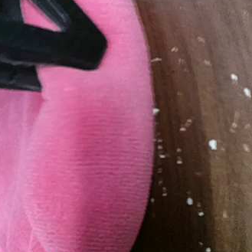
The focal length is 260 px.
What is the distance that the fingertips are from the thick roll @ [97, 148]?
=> 48 mm
